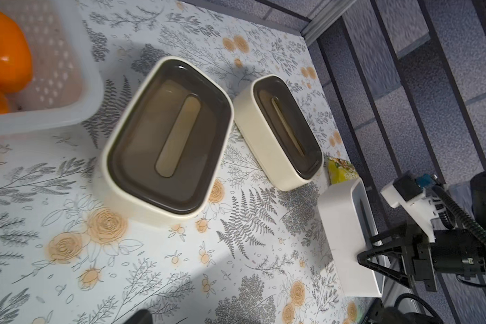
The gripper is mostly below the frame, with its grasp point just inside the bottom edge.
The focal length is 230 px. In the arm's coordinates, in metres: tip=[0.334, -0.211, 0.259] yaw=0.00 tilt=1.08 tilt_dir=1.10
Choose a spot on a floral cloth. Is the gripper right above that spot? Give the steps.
Floral cloth: pixel (43, 268)
Where the gripper would land: (127, 309)
Offset right in the image ≈ -0.081 m
Offset up in the image ≈ 0.035 m
Image right, in the arm's axes = (cos(yaw), sin(yaw)) = (cos(0.00), sin(0.00)) = (1.000, 0.000)
Image up, in the arm's axes = (-sin(yaw), cos(yaw)) = (0.000, 1.000)
Move = offset right × image right + offset up × image up = -0.081 × (1.000, 0.000) + 0.035 × (0.000, 1.000) = (-0.081, 0.035) m
New position = tip + move = (0.334, -0.211) + (-0.081, 0.035) = (0.253, -0.176) m
Length of the move = √((-0.081)² + 0.035²) = 0.088 m
Lined up (within 0.02 m)? 0.088 ≥ 0.02, so no
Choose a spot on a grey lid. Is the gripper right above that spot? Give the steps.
Grey lid: pixel (170, 139)
Where the gripper would land: (127, 309)
Offset right in the image ≈ -0.005 m (measured parallel to the ground, though from here the point appears right of the landing spot)
Offset up in the image ≈ 0.170 m
Image right, in the arm's axes = (cos(yaw), sin(yaw)) = (cos(0.00), sin(0.00)) = (1.000, 0.000)
Image up, in the arm's axes = (-sin(yaw), cos(yaw)) = (0.000, 1.000)
Move = offset right × image right + offset up × image up = -0.005 × (1.000, 0.000) + 0.170 × (0.000, 1.000) = (-0.005, 0.170) m
New position = tip + move = (0.334, -0.211) + (-0.005, 0.170) = (0.329, -0.041) m
Length of the move = √((-0.005)² + 0.170²) = 0.170 m
Lined up (within 0.02 m)? 0.170 ≥ 0.02, so no
